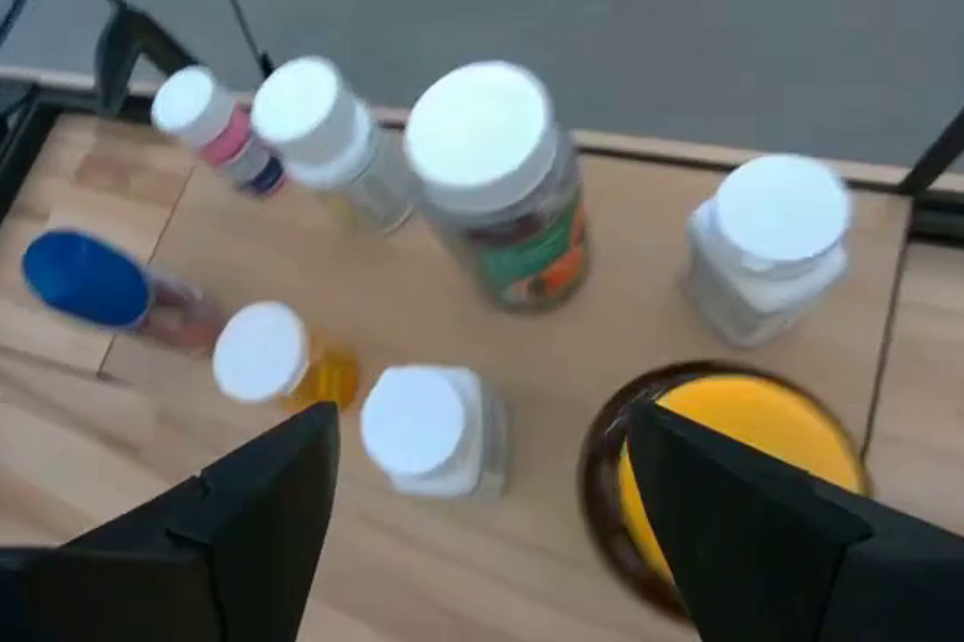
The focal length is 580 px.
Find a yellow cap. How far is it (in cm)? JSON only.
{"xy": [739, 403], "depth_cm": 12.6}
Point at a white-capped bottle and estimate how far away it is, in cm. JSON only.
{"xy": [311, 118], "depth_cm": 25.2}
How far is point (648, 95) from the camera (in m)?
1.21
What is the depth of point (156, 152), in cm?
49.1
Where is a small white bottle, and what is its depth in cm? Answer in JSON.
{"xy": [768, 229], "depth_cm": 18.5}
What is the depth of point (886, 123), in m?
1.03
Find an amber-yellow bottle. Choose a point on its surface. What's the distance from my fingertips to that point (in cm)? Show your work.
Where the fingertips would meet: pixel (491, 423), depth ~ 10.9 cm
Amber-yellow bottle: pixel (275, 364), depth ~ 25.2 cm
Ahead = object depth - fingertip depth = 25.2 - 10.9 = 14.3 cm
Right of the fingertips ~ -8.0 cm
Down from the fingertips ~ -0.1 cm
Total distance = sqrt(ahead**2 + right**2 + down**2) = sqrt(14.3**2 + (-8.0)**2 + (-0.1)**2) = 16.4 cm
